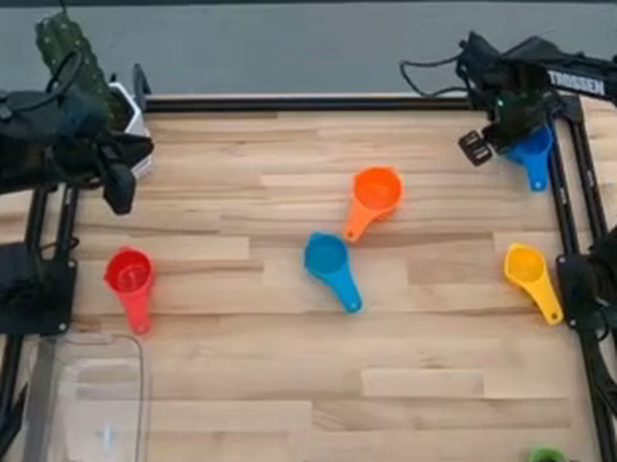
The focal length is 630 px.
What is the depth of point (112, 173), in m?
0.720
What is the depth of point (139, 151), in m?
0.803
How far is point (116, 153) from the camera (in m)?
0.758
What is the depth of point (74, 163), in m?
0.735
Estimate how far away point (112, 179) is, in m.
0.717
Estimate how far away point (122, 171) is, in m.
0.719
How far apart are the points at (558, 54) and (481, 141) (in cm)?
22.3
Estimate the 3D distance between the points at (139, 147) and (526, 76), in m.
0.528
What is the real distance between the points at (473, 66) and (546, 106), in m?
0.155
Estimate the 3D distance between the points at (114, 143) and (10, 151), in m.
0.136
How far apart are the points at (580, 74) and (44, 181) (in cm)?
65.9
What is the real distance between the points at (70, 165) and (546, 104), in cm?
73.8
